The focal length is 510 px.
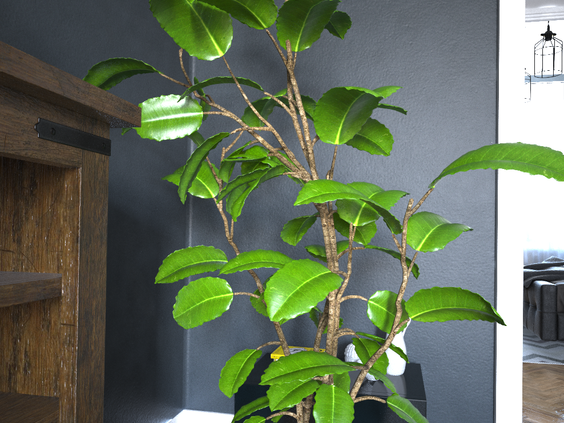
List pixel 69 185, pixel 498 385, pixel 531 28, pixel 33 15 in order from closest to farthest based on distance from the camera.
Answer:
pixel 69 185 < pixel 33 15 < pixel 498 385 < pixel 531 28

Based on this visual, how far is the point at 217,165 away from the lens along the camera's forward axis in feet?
7.77

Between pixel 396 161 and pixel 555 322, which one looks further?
pixel 555 322

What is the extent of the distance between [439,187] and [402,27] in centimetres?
71

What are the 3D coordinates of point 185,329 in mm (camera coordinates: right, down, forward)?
(-454, 555, 2369)

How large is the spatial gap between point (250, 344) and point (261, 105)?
129 centimetres

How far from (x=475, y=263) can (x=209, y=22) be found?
1526 millimetres

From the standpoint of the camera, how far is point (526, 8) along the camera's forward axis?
116 inches

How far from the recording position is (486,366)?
208 centimetres

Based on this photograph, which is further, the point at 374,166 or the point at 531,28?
the point at 531,28

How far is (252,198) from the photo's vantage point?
233cm

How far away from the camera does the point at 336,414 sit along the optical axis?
103cm

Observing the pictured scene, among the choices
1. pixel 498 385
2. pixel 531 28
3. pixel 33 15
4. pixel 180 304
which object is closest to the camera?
pixel 180 304

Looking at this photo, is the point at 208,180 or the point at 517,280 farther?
the point at 517,280

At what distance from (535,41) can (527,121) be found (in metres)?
1.10

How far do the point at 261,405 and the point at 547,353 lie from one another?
3458 millimetres

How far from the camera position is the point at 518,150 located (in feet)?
2.98

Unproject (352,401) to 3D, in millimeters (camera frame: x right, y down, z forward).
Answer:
(148, 398, 1055)

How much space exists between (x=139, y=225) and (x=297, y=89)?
1014 mm

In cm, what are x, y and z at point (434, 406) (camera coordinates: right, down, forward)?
(64, 82, 212)

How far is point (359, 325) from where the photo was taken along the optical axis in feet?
7.22

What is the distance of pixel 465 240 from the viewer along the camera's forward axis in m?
2.12

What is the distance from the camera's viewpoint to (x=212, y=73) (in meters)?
2.39
